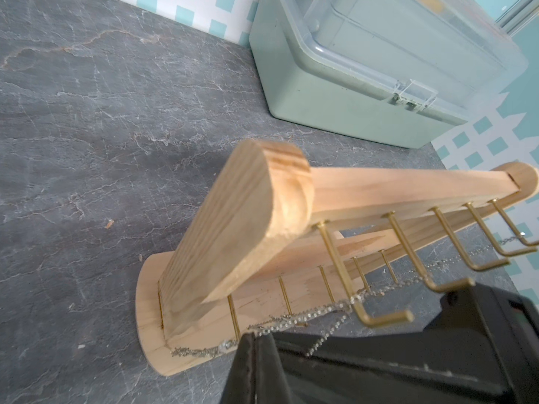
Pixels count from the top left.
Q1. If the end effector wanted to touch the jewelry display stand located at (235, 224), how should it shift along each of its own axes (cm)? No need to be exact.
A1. 1 cm left; 5 cm up; 0 cm back

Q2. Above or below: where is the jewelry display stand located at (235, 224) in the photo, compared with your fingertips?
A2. above

